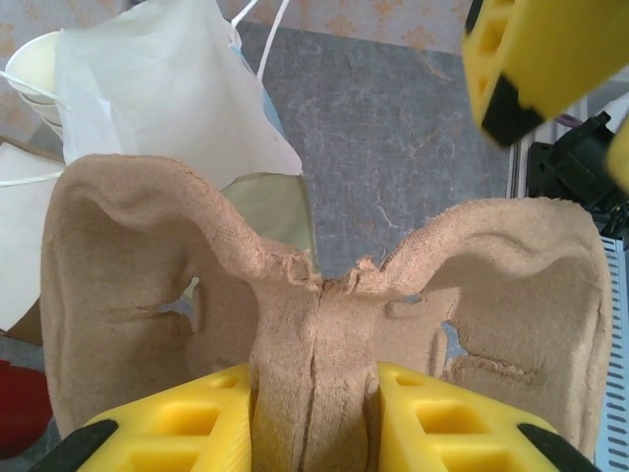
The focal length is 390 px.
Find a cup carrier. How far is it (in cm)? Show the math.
Location: (147, 256)
Edge pixels: (40, 297), (608, 356)
Size in the image = sqrt((608 - 40)^2 + (356 - 297)^2) = 571 px
Real size ≈ 15.6 cm
Distance = focal length * real size / size in the image = 390 * 15.6 / 571 = 10.7 cm
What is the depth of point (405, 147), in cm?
55.6
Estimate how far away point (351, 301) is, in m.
0.070
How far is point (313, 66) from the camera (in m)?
0.632
